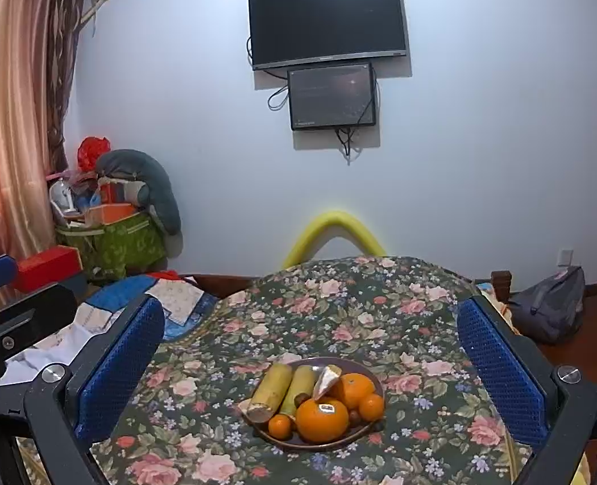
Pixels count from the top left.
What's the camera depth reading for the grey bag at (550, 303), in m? 1.23
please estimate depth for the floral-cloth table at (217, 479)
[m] 0.35
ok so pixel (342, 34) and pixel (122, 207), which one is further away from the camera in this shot pixel (122, 207)
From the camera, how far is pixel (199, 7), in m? 1.54
